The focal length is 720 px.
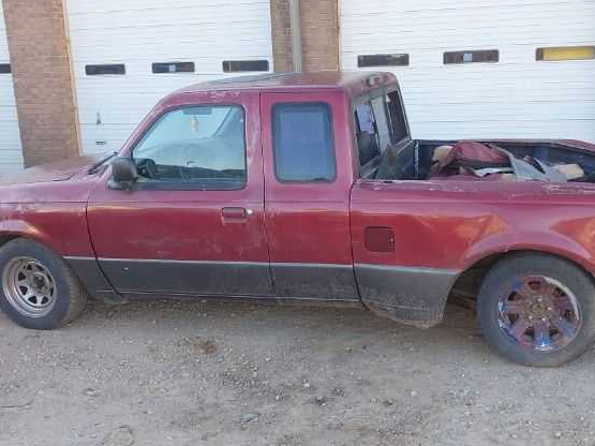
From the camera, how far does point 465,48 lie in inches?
325

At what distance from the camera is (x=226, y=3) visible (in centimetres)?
911

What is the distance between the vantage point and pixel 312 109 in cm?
441

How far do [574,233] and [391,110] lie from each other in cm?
187

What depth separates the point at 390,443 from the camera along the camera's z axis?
3.59 m

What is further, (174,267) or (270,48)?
(270,48)

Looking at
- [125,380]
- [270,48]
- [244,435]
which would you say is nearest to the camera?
[244,435]

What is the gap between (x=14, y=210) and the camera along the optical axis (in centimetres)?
510

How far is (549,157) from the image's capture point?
5322 mm

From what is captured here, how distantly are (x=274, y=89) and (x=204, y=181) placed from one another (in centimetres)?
73

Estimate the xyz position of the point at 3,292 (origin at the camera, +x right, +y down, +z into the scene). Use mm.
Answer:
(-2105, 499, 5338)

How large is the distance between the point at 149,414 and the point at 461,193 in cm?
216

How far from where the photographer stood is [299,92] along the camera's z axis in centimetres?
446

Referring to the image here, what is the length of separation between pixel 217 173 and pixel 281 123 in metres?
0.53

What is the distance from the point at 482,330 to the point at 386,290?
64cm

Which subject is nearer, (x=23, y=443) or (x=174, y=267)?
(x=23, y=443)

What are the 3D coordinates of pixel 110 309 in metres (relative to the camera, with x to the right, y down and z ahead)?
(-1.45, 0.67, 5.72)

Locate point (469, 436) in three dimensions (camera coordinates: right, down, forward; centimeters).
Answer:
(87, 109, 359)

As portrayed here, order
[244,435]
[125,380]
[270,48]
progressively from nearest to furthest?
1. [244,435]
2. [125,380]
3. [270,48]

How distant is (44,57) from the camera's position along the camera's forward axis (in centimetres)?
985

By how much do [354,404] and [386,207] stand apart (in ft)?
3.74

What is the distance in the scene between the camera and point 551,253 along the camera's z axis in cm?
402

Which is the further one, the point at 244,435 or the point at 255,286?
the point at 255,286
